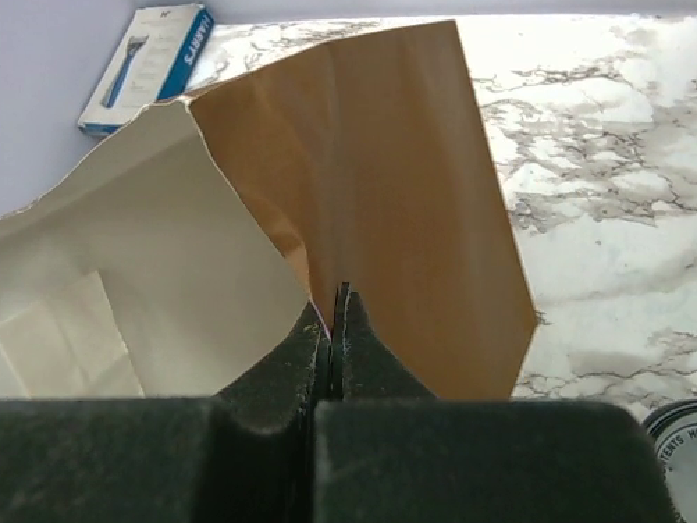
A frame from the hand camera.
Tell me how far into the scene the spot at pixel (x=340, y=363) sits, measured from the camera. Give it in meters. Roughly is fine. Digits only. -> 0.10
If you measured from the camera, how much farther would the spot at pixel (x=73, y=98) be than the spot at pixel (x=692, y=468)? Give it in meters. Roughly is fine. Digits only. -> 0.40
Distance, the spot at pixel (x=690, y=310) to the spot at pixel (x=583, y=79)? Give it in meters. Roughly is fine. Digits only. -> 0.24
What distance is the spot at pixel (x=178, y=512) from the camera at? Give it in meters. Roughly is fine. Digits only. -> 0.03
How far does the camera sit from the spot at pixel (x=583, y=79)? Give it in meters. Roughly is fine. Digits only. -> 0.51
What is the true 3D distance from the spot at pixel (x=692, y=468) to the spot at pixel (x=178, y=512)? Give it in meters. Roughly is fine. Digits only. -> 0.32
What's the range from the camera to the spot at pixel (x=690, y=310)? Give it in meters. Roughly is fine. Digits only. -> 0.41
